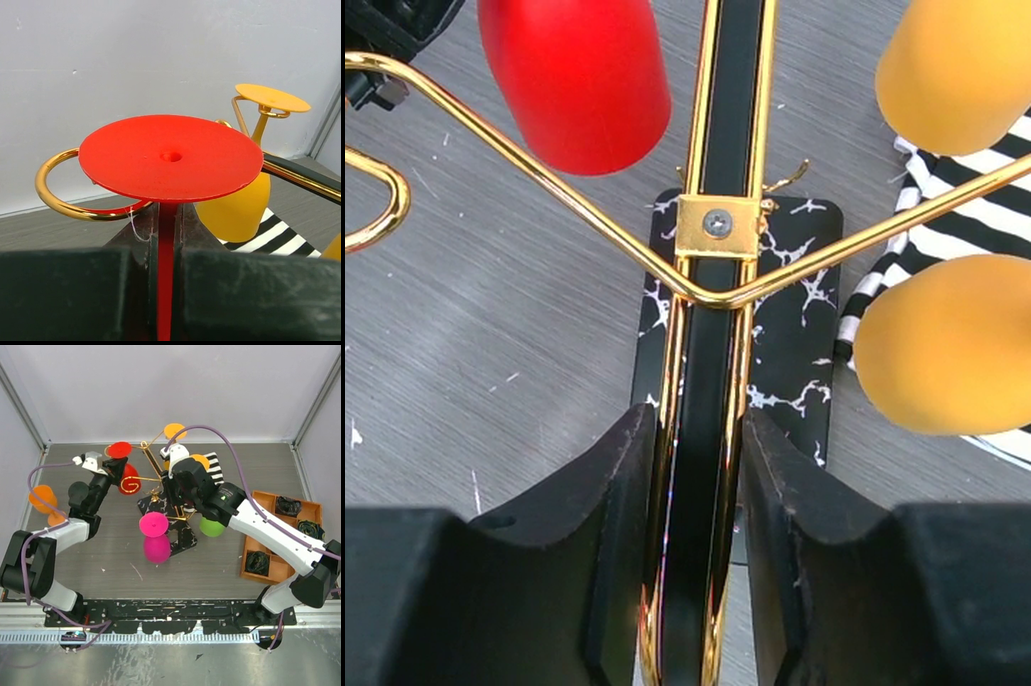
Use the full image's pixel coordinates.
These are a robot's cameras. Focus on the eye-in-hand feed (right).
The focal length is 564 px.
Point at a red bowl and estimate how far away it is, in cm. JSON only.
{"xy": [575, 72], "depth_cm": 22.5}
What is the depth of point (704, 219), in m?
0.137
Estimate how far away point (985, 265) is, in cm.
21.6
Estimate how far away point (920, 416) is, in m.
0.247
